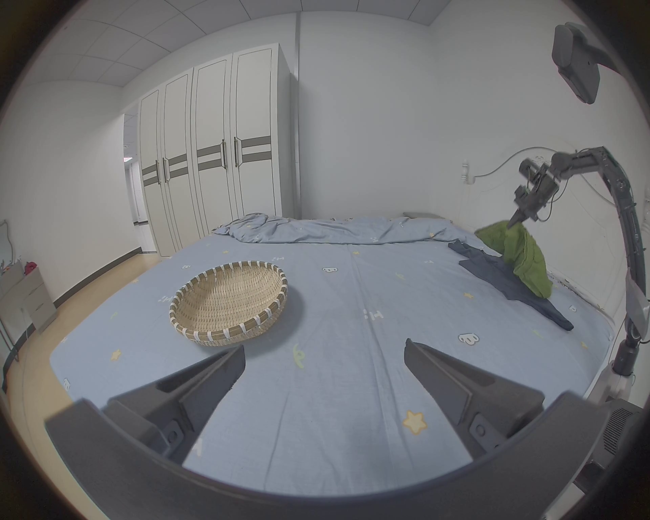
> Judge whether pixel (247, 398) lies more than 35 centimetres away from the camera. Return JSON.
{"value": false}
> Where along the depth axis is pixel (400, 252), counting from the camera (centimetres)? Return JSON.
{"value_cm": 74.8}
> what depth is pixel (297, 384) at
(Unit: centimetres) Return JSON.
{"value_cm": 24.1}
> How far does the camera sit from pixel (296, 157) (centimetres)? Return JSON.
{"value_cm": 161.2}
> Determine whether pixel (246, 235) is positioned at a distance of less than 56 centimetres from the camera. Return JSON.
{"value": false}
